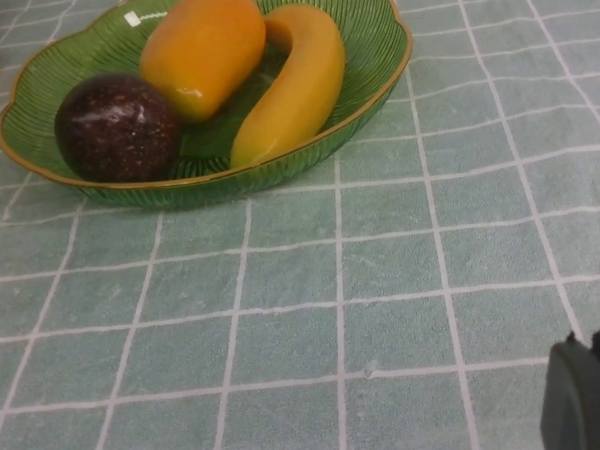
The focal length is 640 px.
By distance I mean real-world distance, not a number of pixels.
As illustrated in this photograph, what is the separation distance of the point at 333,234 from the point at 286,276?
3.4 cm

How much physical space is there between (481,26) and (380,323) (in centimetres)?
26.9

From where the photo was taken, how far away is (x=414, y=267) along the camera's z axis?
0.965ft

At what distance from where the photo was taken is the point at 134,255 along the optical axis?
337 millimetres

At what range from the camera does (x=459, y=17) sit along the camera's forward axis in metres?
0.463

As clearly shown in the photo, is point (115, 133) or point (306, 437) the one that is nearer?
point (306, 437)

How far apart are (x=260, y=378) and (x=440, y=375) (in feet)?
0.240

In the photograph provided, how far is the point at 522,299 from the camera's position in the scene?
0.885 ft

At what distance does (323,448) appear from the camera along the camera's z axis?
23.8 centimetres

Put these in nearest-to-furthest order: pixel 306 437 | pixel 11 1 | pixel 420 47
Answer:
pixel 306 437 → pixel 420 47 → pixel 11 1

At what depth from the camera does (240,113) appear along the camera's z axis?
42.1cm

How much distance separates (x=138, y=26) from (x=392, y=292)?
11.74 inches

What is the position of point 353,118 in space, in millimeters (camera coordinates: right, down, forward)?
(28, -54, 327)

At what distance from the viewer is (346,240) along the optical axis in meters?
0.315

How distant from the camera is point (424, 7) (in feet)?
1.593

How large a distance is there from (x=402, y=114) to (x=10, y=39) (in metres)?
0.381

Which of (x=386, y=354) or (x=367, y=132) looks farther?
(x=367, y=132)

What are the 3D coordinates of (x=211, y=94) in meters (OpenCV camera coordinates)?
(-0.052, -0.077, 0.383)

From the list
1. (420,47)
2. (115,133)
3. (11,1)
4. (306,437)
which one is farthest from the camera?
(11,1)

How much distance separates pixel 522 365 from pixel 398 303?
2.31 inches

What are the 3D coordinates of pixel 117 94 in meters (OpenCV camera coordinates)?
(-0.091, -0.066, 0.332)

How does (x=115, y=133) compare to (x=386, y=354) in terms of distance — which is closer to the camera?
(x=386, y=354)

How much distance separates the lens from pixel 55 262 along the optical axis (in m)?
0.345
